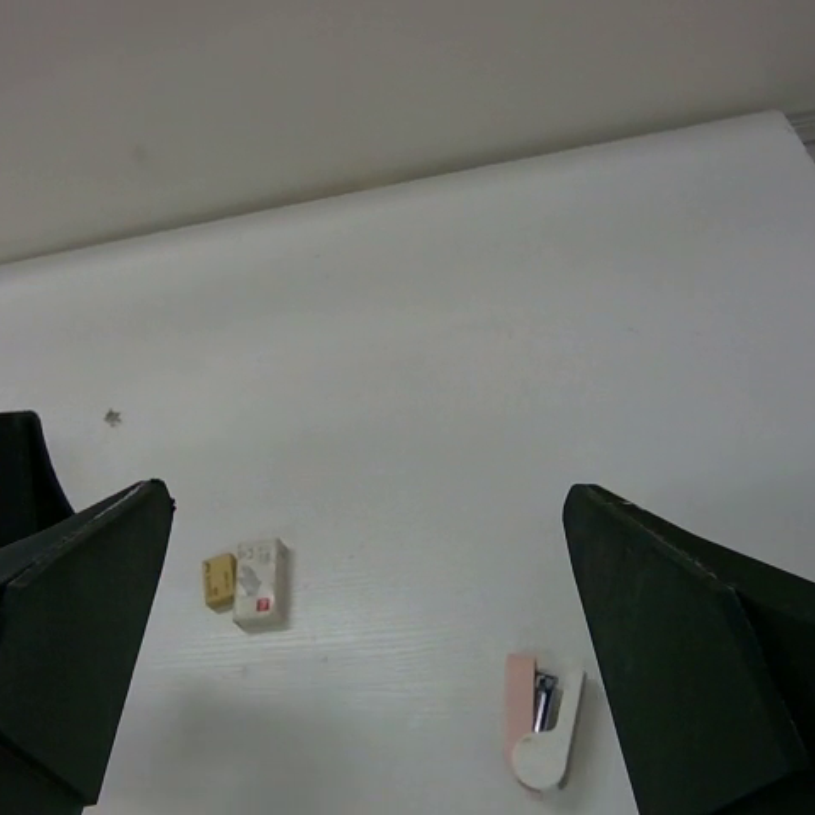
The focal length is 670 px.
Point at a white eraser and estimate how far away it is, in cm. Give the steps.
Position in the image: (260, 603)
Opposite edges: (260, 542), (260, 629)
Apparent size = 629 - 542 = 87 px
Real size: about 5.6 cm
Distance from the camera = focal length * real size / apparent size = 670 * 5.6 / 87 = 43.1 cm
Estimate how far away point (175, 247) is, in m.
0.717
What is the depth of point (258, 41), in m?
0.584
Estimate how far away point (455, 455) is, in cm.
47.1
